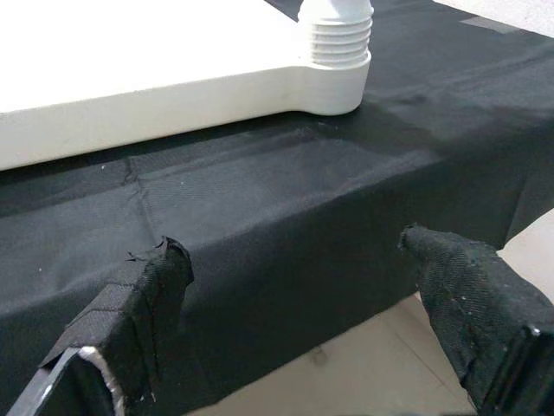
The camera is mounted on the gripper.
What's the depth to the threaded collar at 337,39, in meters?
0.246m
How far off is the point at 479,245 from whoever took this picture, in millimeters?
82mm
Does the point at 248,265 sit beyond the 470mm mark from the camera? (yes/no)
No
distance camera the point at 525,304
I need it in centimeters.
6.4cm
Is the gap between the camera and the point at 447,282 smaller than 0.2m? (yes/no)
Yes
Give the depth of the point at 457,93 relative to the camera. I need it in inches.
12.4in
